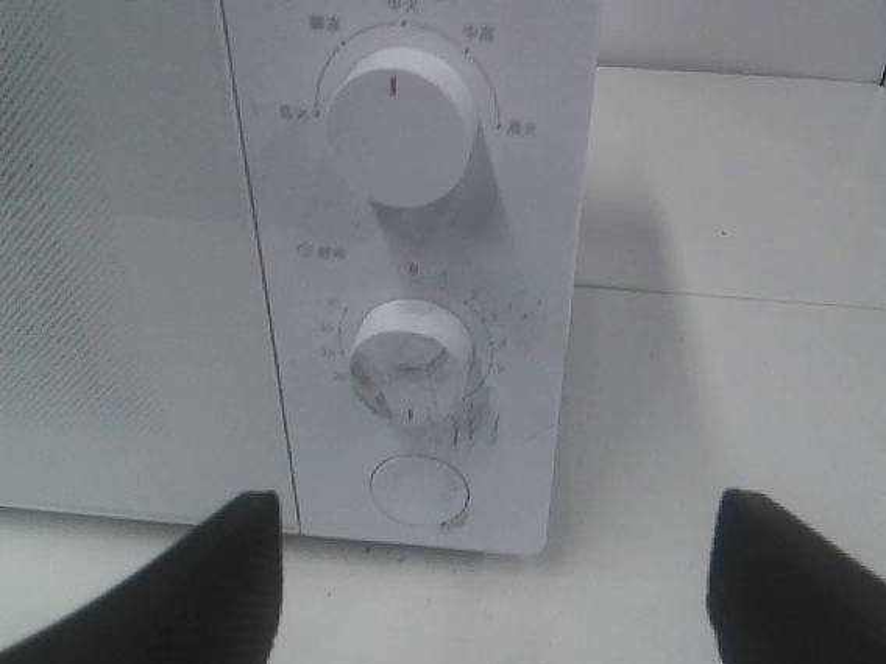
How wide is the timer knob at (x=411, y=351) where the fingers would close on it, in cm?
My estimate is 3.5 cm.
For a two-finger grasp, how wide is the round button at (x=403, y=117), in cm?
My estimate is 3.5 cm.
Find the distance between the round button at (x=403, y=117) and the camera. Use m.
Somewhere near 0.190 m.
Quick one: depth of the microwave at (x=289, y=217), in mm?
Around 225 mm.
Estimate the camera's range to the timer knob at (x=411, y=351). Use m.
The depth is 0.227 m.
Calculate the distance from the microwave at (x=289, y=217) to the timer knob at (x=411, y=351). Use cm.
Estimated: 5.2 cm.
